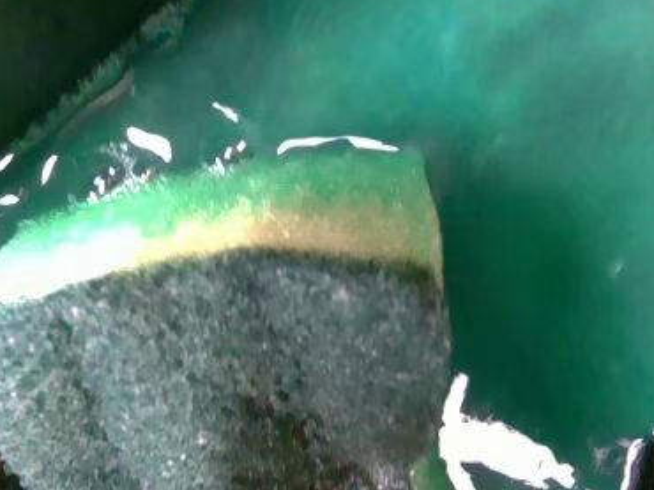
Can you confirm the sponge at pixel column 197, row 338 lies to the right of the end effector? No
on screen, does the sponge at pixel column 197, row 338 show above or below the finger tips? Above
